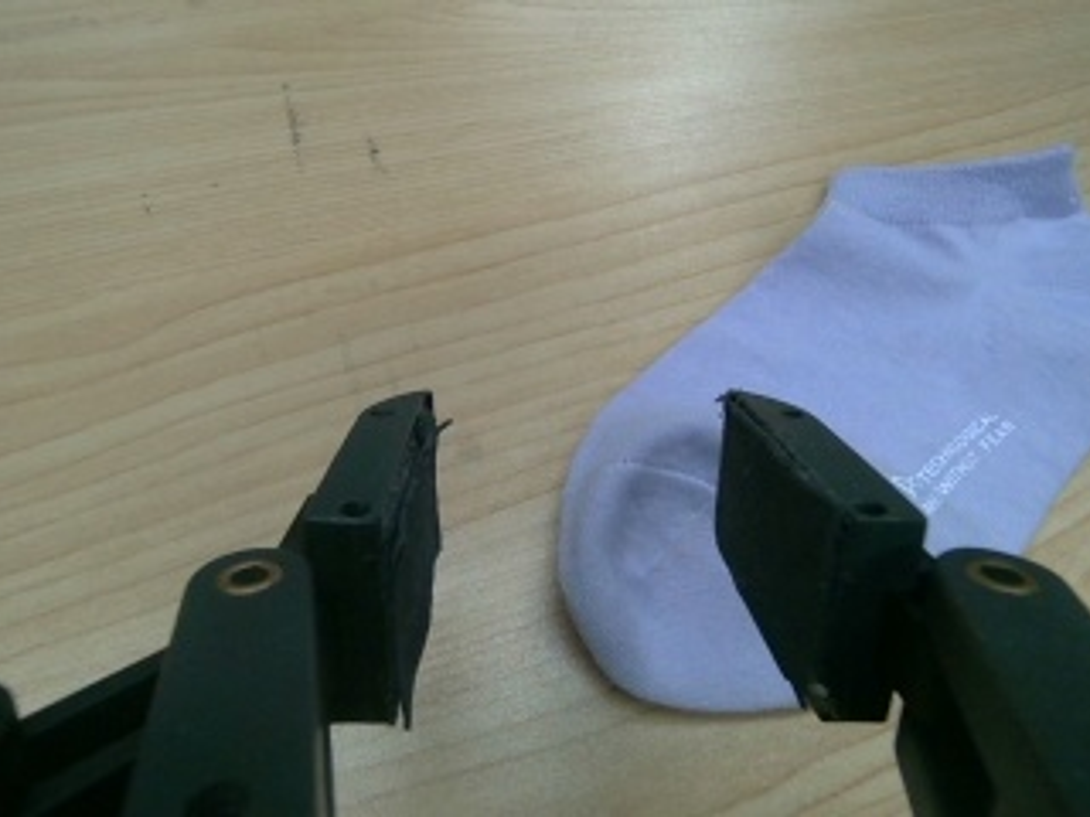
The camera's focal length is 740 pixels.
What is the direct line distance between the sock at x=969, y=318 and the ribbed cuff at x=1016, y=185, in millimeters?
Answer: ~46 mm
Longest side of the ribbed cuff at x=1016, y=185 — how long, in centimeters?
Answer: ~6.5 cm
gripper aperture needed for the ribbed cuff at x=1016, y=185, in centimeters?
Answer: ~1.4 cm
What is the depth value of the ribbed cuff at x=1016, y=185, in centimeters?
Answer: ~19.5 cm
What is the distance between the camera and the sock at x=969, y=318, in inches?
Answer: ~7.1 in
